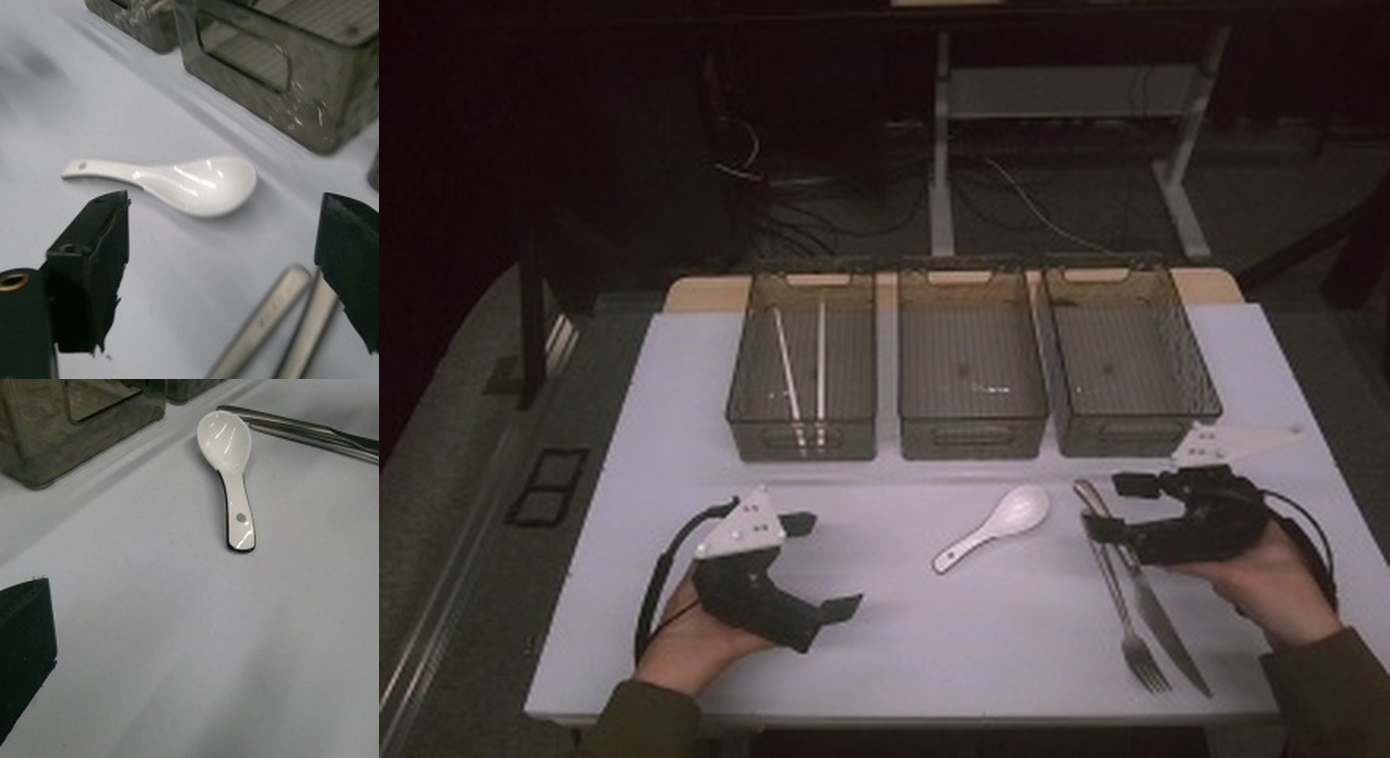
Question: How much farther into the scene does the spot at pixel (357, 444) lie than the spot at pixel (327, 570)? Round it.
Answer: 4 in

Question: What's the straight distance from the spot at pixel (327, 570) over to the fork at (370, 447)? Round it.
Answer: 7 in

Question: How far apart, point to point, are the spot at pixel (130, 455) and the spot at pixel (51, 551)? Round it.
Answer: 4 in

Question: In terms of depth, which comes first from the camera: the spot at pixel (27, 624) or the spot at pixel (319, 463)?
Answer: the spot at pixel (27, 624)

Question: how far behind the spot at pixel (51, 551), depth-wise, is the spot at pixel (130, 455)? Round it.
Answer: 3 in

